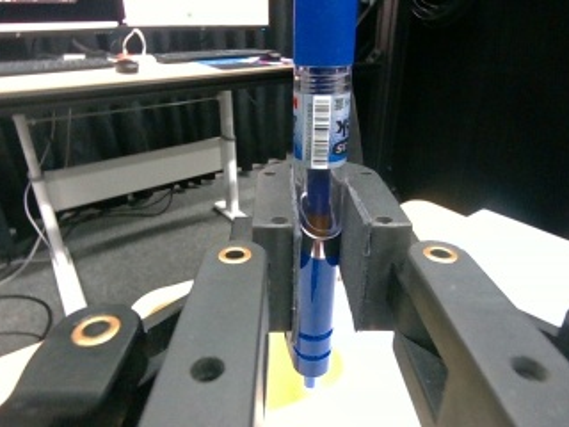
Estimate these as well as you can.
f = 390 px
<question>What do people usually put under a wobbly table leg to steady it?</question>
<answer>A folded piece of paper or cardboard</answer>
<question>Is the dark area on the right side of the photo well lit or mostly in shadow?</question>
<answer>Mostly in shadow</answer>
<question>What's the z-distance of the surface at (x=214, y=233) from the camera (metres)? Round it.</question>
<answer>1.7</answer>
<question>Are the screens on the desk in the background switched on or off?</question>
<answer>Switched on</answer>
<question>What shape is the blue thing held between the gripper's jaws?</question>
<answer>It is a long, thin cylinder that narrows to a small tip at the bottom.</answer>
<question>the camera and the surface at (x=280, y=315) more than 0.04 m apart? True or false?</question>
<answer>True.</answer>
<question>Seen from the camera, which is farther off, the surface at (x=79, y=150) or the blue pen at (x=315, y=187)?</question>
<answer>surface at (x=79, y=150)</answer>
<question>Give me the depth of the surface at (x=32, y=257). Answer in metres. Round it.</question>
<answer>1.6</answer>
